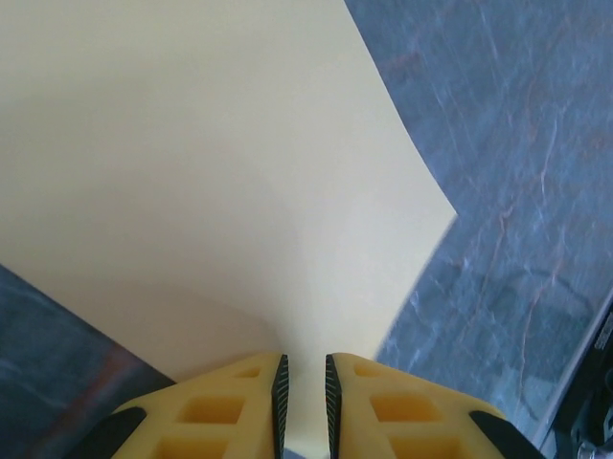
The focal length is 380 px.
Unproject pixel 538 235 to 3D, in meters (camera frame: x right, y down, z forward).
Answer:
(0.125, 0.003, 0.197)

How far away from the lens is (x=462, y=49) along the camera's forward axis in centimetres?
13.4

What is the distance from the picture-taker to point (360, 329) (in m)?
0.114

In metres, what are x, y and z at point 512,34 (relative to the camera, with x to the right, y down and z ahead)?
(0.089, -0.083, 0.158)

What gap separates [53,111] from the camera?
0.061m

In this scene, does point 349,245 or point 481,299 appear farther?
point 481,299

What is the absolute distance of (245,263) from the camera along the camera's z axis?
86 mm

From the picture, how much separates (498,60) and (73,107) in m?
0.156

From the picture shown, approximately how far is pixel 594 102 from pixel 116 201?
0.282m

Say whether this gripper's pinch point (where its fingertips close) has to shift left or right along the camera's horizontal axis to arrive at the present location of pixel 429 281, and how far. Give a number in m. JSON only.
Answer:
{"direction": "right", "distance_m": 0.045}

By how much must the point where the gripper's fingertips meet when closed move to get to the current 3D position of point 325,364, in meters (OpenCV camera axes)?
(0.005, 0.003, 0.012)

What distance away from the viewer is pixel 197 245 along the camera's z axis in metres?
0.079

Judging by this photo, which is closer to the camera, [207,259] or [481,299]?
[207,259]

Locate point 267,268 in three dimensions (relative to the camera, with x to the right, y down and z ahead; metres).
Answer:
(-0.008, 0.009, 0.091)

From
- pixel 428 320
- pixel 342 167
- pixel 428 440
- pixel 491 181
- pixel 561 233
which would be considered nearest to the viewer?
pixel 428 440

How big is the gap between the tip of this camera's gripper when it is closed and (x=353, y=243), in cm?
3.7

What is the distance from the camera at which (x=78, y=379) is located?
67 millimetres

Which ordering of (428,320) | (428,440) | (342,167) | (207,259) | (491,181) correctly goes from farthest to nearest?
(491,181), (428,320), (342,167), (207,259), (428,440)

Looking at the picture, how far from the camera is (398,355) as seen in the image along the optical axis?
12.8cm

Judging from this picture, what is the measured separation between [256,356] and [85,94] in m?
0.063

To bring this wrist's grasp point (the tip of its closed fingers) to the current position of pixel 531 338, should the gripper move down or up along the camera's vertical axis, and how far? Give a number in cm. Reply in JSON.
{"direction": "down", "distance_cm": 2.4}

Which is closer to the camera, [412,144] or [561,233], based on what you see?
[412,144]

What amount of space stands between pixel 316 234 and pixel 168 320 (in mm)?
42

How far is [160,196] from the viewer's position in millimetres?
73

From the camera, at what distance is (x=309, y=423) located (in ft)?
0.344

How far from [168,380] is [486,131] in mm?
144

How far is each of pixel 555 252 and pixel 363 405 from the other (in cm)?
20.2
